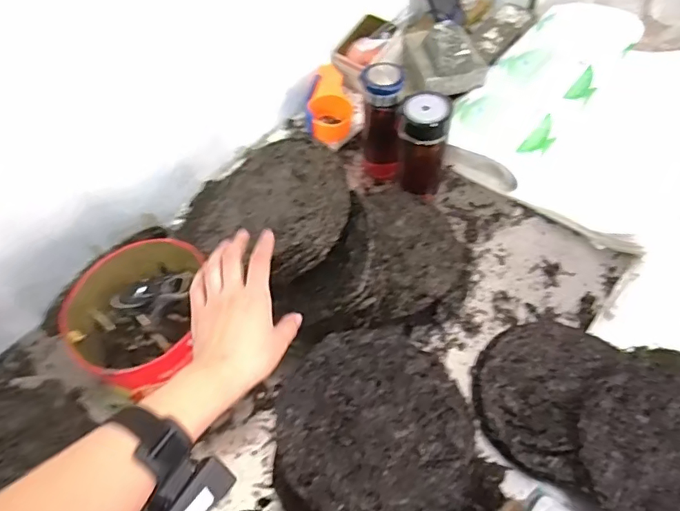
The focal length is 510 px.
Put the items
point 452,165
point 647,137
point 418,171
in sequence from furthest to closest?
point 647,137, point 452,165, point 418,171

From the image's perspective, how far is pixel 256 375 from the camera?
421 millimetres

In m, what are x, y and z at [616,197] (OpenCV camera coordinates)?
(0.599, -0.126, 1.103)

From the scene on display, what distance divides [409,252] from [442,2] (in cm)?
64.2

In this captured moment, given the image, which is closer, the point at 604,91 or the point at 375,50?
the point at 375,50

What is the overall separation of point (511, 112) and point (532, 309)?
338mm

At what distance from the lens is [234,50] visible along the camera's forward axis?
2.605 ft

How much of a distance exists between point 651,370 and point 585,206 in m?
0.627

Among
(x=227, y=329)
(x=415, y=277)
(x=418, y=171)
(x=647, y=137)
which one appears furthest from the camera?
(x=647, y=137)

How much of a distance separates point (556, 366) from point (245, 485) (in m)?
0.422

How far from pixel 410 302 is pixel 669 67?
0.729 m

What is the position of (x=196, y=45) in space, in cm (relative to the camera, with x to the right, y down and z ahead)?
(-21.3, -31.1, 75.7)

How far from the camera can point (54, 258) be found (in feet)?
2.476

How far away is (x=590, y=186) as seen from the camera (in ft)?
3.714

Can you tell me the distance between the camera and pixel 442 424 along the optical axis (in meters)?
0.523

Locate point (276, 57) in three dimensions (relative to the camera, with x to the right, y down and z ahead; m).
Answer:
(-0.107, -0.336, 0.864)

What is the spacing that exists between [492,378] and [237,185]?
42.1cm

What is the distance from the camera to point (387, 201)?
30.70 inches

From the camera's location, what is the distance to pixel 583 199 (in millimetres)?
1151

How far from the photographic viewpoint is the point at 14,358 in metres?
0.743

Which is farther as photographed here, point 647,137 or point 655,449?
point 647,137

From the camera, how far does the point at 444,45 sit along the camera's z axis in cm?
92.6

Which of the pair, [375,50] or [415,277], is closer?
[415,277]
